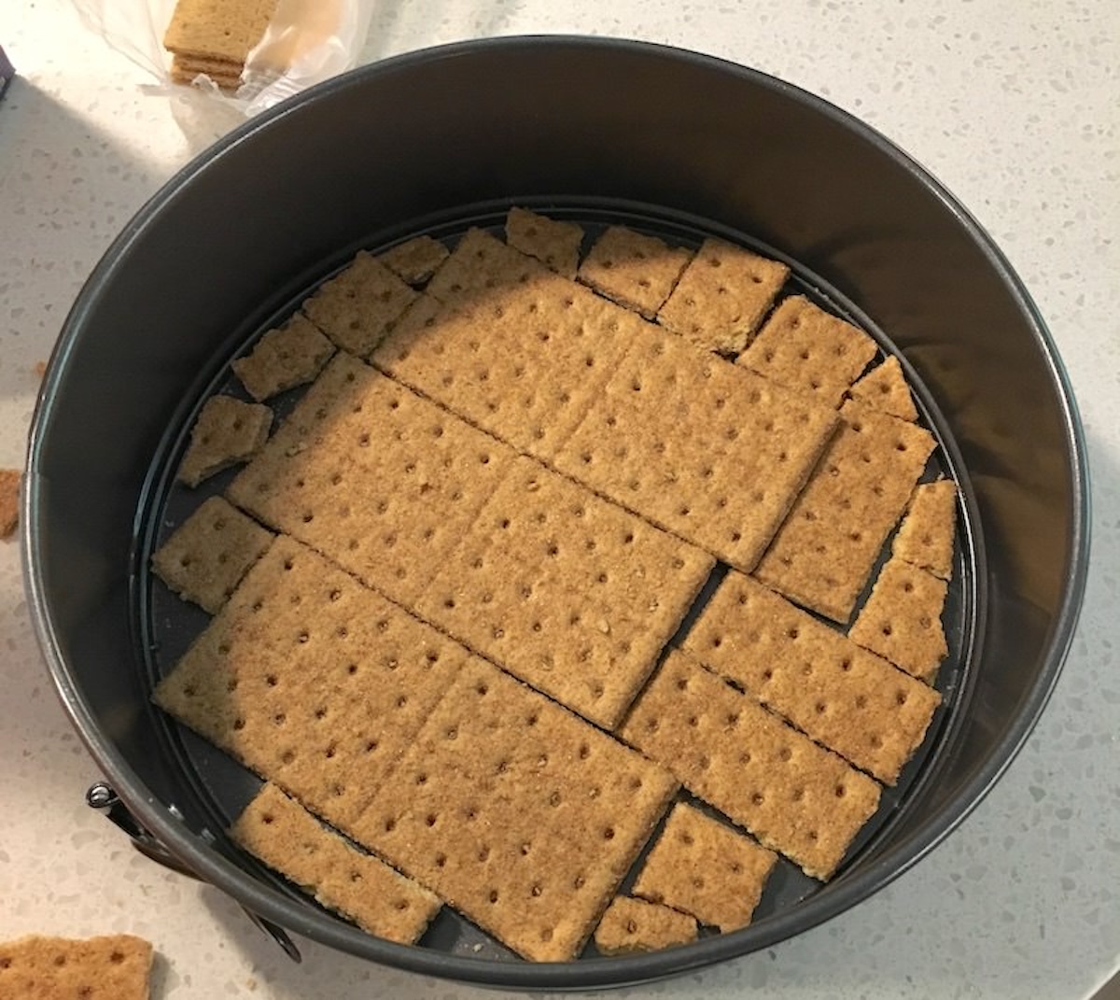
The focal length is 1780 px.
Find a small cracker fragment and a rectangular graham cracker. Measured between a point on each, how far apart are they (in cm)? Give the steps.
Small cracker fragment: at (332, 869), depth: about 43.8 cm
Rectangular graham cracker: at (517, 813), depth: about 44.5 cm
Gap across the image: about 4.7 cm
Depth gap = 44.5 - 43.8 = 0.7 cm
Total distance = sqrt(gap across the image^2 + depth gap^2) = sqrt(4.7^2 + 0.7^2) = 4.8 cm
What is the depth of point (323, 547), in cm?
47.4
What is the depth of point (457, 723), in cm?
45.5
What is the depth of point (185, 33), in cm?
51.7
